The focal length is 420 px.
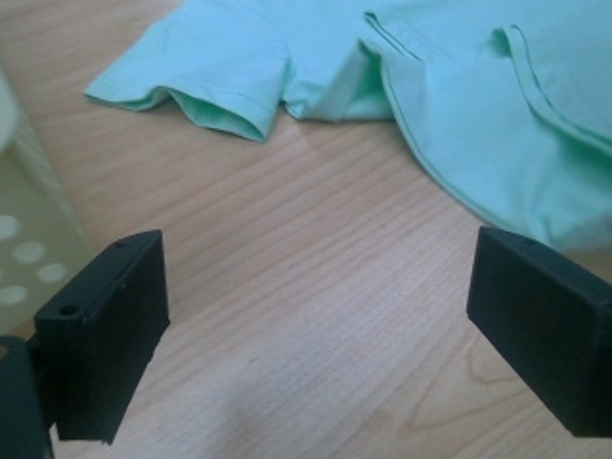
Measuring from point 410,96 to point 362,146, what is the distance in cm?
3.6

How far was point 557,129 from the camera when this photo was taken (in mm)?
212

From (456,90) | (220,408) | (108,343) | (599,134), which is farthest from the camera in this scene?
(456,90)

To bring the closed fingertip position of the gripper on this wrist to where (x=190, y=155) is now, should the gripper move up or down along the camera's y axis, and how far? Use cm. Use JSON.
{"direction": "up", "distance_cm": 4.6}

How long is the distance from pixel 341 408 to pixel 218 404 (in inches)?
1.66

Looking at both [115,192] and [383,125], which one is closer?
[115,192]

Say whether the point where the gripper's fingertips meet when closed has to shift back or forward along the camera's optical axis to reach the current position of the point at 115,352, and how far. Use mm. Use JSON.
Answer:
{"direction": "back", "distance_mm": 42}

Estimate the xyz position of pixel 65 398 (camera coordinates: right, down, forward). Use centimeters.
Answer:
(-4.0, 2.8, 6.6)

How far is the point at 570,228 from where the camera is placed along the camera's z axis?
0.584 ft

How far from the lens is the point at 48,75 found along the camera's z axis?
0.826 ft

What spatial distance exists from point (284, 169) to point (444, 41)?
14.1cm

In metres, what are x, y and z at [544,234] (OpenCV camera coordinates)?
(0.099, 0.002, 0.181)

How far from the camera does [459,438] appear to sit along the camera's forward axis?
138mm

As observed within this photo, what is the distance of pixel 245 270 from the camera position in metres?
0.173

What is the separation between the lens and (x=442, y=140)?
213 millimetres

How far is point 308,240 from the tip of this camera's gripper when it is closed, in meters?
0.068

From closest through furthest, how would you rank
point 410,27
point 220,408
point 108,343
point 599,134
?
point 108,343
point 220,408
point 599,134
point 410,27

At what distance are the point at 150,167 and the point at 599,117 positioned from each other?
22.5 cm

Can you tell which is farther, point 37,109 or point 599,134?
point 37,109

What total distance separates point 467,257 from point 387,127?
0.082m

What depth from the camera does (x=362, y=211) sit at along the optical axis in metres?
0.190

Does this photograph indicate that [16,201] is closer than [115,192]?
Yes

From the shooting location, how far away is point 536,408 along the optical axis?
0.144 meters

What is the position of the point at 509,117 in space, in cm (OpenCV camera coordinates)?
(10.3, -5.7, 21.9)

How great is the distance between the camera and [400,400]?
14.4 centimetres

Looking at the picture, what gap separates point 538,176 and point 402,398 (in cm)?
12.3

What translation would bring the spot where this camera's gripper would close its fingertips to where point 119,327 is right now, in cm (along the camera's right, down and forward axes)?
(-3.5, 1.0, -4.1)
